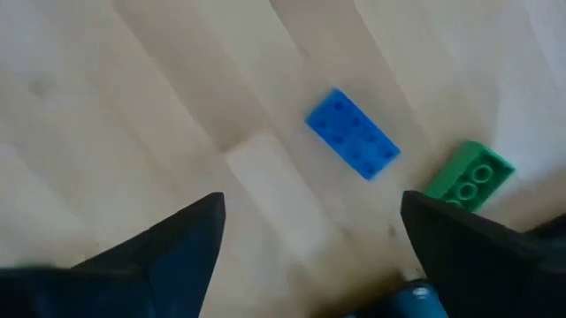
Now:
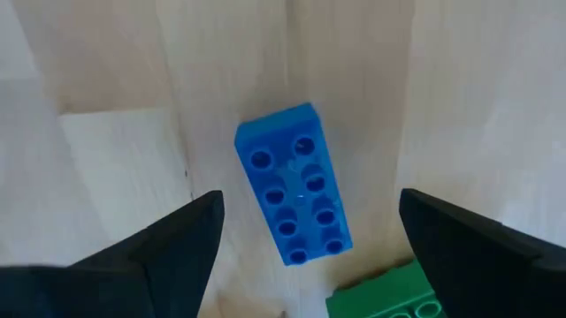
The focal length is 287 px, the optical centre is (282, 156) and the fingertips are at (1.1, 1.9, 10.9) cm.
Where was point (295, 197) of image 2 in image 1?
[349, 135]
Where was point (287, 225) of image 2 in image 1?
[353, 151]
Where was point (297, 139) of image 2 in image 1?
[334, 105]
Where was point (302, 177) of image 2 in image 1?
[346, 123]
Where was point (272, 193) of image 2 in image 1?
[336, 138]
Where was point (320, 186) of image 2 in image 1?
[358, 122]
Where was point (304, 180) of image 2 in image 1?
[348, 123]
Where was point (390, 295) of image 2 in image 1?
[453, 172]
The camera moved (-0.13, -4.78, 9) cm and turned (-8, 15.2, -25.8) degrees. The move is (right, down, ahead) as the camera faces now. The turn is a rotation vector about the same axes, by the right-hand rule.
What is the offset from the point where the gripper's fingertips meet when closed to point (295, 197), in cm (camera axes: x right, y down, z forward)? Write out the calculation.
Match in image 1: (349, 135)
Lens distortion: small
Without the rotation = (349, 135) rotated by (8, -15.2, 25.8) degrees = (286, 111)
Shift in y = 111 − 197 = -86 px
Pixels from centre = 111 − 156 = -45 px
Depth = (focal length × move down − pixels from centre × move ahead) / shift = (287 × (-4.78) − (-45) × 9) / (-86) = (-1371.86 − (-405)) / (-86) = -966.86 / (-86) = 11.2 cm
Right of the camera = (x − centre x) × depth / focal length = (295 − 282) × 11.2 / 287 = 0.5 cm
Down from the camera = (y − centre y) × depth / focal length = (197 − 156) × 11.2 / 287 = 1.6 cm
Offset = (right, down, depth) − fingertips = (0.5, 1.6, 11.2) − (1.1, 1.9, 10.9) = (-0.6, -0.3, 0.3) cm
Between the fingers? yes
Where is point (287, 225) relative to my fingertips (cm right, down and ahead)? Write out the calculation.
Match in image 1: (353, 151)
Lens distortion: small
Without the rotation = (353, 151) rotated by (8, -15.2, 25.8) degrees = (282, 127)
Shift in y = 127 − 225 = -98 px
Pixels from centre = 127 − 156 = -29 px
Depth = (focal length × move down − pixels from centre × move ahead) / shift = (287 × (-4.78) − (-29) × 9) / (-98) = (-1371.86 − (-261)) / (-98) = -1110.86 / (-98) = 11.3 cm
Right of the camera = (x − centre x) × depth / focal length = (287 − 282) × 11.3 / 287 = 0.2 cm
Down from the camera = (y − centre y) × depth / focal length = (225 − 156) × 11.3 / 287 = 2.7 cm
Offset = (right, down, depth) − fingertips = (0.2, 2.7, 11.3) − (1.1, 1.9, 10.9) = (-0.9, 0.8, 0.4) cm
Between the fingers? yes
